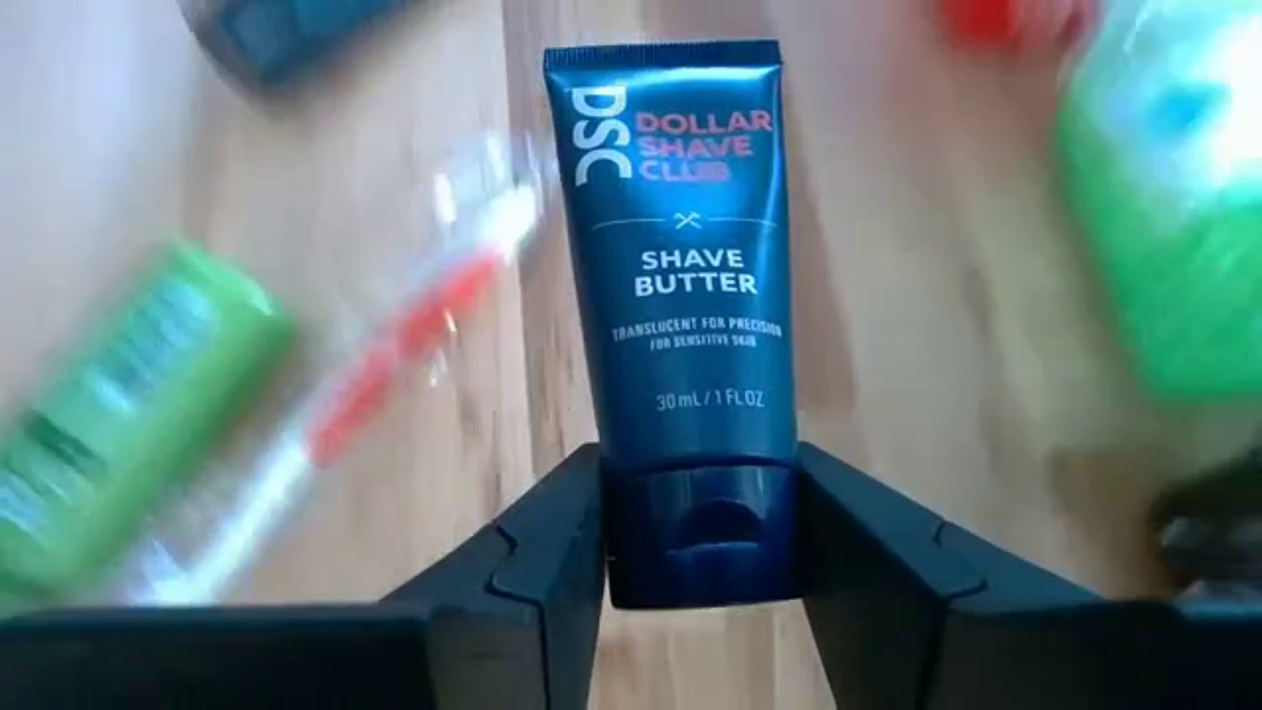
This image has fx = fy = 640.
### Of the two ends of the x-interval covering the navy tube and the green bottle near <115, 432>, which, right or left, is set by the green bottle near <115, 432>?
left

### If someone pokes the right side of the green bottle near <115, 432> from the camera's perspective, does it slide closer or farther with respect to the navy tube?
farther

### If you read the image row by row starting at the bottom edge, which of the navy tube or the green bottle near <115, 432> comes up first?
the green bottle

### If this photo were flipped upside down, would the navy tube appear below the green bottle near <115, 432>?
yes

